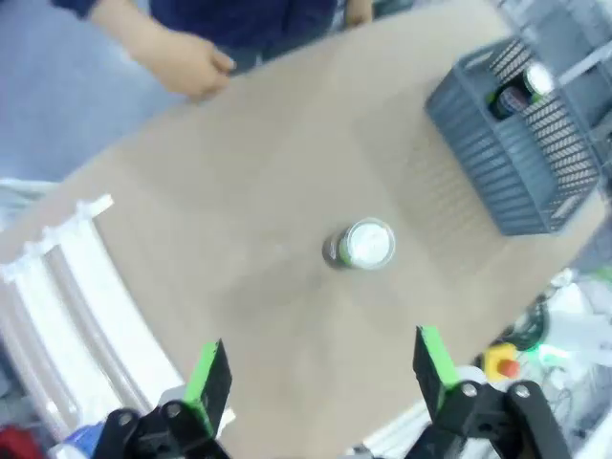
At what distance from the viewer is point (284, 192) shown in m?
0.50

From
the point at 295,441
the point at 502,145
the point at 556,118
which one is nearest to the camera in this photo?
the point at 502,145

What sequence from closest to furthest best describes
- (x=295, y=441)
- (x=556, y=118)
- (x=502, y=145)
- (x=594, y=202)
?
1. (x=502, y=145)
2. (x=295, y=441)
3. (x=556, y=118)
4. (x=594, y=202)

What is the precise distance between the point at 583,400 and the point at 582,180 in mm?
687

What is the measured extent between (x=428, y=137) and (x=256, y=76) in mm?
296

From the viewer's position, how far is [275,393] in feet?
1.52

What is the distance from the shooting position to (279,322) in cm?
47.7

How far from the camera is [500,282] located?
534 millimetres

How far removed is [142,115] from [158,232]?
3.468 feet

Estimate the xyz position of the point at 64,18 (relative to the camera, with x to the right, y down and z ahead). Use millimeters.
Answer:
(-1289, -1153, 1251)

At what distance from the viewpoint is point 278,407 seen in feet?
1.52

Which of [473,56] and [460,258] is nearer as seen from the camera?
[473,56]

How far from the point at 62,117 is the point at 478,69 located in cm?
158.5

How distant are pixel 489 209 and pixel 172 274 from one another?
20.34 inches

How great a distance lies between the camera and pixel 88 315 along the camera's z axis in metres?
0.43

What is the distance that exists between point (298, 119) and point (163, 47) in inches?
9.04

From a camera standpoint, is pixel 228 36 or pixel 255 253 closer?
pixel 255 253

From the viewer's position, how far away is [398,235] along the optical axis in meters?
0.51

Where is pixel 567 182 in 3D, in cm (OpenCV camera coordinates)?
(50.9, -10.4, 53.9)

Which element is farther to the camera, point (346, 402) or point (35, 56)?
point (35, 56)

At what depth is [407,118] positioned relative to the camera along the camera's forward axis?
535mm

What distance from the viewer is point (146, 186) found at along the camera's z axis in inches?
18.48

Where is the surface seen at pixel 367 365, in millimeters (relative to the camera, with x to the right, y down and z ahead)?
(90, 194, 489)
